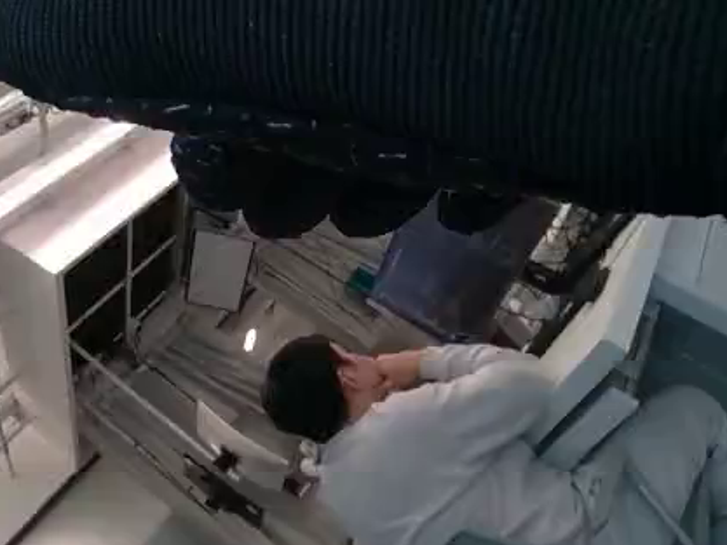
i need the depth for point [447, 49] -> 0.063 m
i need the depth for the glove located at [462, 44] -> 0.063 m
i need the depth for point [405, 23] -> 0.063 m
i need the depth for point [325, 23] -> 0.064 m
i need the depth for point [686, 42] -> 0.057 m
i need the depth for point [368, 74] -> 0.065 m
